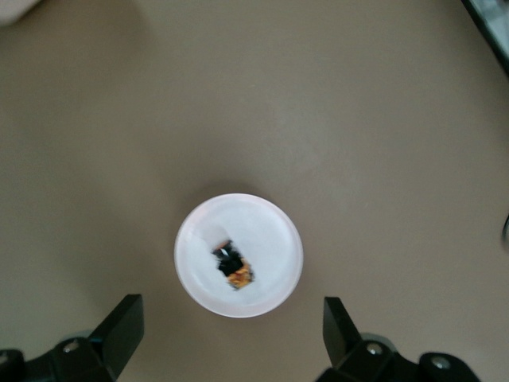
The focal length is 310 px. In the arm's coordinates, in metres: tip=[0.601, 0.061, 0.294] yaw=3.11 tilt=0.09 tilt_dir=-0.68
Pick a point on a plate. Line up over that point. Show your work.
Plate: at (266, 238)
Where the gripper would land: (260, 220)
Offset right in the image ≈ 0.007 m
Offset up in the image ≈ -0.026 m
Image right, in the arm's axes = (cos(yaw), sin(yaw)) = (cos(3.11), sin(3.11)) = (-1.000, 0.032)
Image up, in the arm's axes = (-sin(yaw), cos(yaw)) = (-0.032, -1.000)
Move = offset right × image right + offset up × image up = 0.007 × (-1.000, 0.032) + (-0.026) × (-0.032, -1.000) = (-0.006, 0.026) m
Goal = tip + move = (0.601, 0.061) + (-0.006, 0.026) = (0.595, 0.087) m
Distance to move = √((-0.006)² + 0.026²) = 0.027 m
Lined up before the move (within 0.02 m)? 0.027 ≥ 0.02, so no
